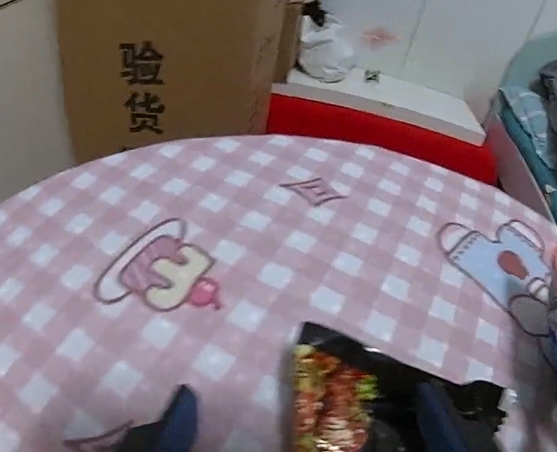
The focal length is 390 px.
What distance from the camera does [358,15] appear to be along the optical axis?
1223 millimetres

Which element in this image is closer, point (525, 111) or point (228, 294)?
point (228, 294)

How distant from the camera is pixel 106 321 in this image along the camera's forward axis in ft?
0.452

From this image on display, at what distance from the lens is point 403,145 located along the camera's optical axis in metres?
1.128

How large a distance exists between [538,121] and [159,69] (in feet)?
3.758

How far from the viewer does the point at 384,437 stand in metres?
0.100

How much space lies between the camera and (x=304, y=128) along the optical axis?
1.147 metres

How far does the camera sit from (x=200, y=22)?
0.670 metres

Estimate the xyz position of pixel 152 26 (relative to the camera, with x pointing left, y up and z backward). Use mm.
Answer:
(252, 409, -679)

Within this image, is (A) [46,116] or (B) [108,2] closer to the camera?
(B) [108,2]

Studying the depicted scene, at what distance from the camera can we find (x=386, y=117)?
3.700 feet

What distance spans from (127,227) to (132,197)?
23mm

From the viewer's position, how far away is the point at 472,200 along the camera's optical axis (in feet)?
0.754

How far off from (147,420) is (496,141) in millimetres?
1454

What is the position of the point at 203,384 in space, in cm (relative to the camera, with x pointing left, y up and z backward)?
(2.7, -5.4, -12.4)

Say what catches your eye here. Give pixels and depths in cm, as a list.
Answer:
- black snack wrapper (347,418): 10.3 cm
- pink checked tablecloth (50,311): 13.7 cm
- tall cardboard box (170,46): 70.8 cm

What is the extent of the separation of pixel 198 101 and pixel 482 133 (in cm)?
86.9

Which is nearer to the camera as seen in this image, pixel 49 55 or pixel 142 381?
pixel 142 381
